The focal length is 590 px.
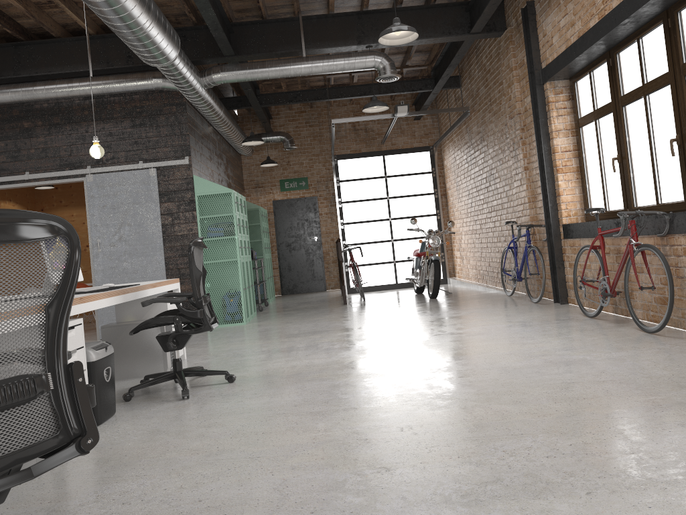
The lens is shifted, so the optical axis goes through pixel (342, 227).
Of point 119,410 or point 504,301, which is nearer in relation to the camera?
point 119,410

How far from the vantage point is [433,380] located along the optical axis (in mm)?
3797

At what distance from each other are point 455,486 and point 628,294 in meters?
3.42

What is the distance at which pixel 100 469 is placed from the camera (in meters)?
2.73

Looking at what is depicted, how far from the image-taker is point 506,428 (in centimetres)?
273

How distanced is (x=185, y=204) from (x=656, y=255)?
5.78m

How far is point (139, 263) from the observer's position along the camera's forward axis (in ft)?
26.3

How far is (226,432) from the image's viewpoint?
3.11 meters

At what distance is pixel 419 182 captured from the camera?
13.2 meters

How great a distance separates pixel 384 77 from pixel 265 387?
195 inches

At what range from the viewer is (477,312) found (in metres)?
6.86

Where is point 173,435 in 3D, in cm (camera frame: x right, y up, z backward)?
(-90, -111, -316)

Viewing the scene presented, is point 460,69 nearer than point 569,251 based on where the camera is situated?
No

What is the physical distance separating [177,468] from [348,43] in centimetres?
645

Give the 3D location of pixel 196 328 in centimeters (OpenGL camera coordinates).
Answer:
(-103, -71, -416)

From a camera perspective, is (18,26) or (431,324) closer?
(431,324)

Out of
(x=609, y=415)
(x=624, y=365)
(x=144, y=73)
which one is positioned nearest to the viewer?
(x=609, y=415)

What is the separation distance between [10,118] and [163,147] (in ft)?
6.90

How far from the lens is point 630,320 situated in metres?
5.28

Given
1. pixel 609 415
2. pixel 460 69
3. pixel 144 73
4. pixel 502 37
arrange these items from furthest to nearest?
pixel 460 69 > pixel 502 37 > pixel 144 73 > pixel 609 415

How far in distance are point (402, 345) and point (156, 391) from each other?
207 centimetres

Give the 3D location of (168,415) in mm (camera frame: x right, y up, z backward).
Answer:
(-1056, -1136, -3589)

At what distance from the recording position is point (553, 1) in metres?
6.42
